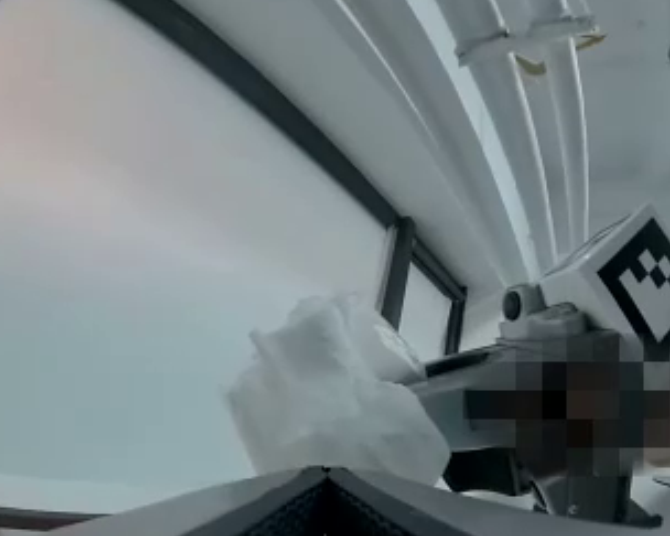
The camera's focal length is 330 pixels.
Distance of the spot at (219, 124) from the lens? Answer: 90 centimeters, roughly.
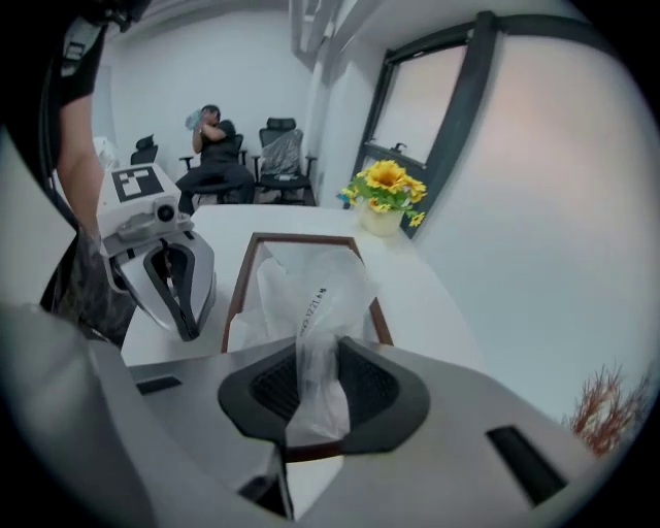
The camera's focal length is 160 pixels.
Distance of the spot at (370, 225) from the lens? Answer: 39 centimeters, roughly.
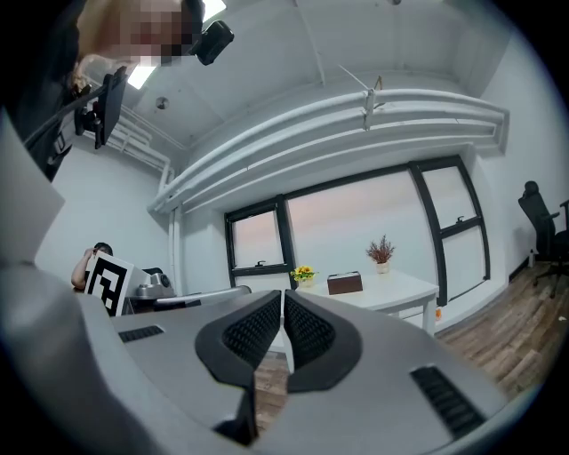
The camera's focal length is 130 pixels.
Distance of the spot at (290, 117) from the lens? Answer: 85 centimeters, roughly.
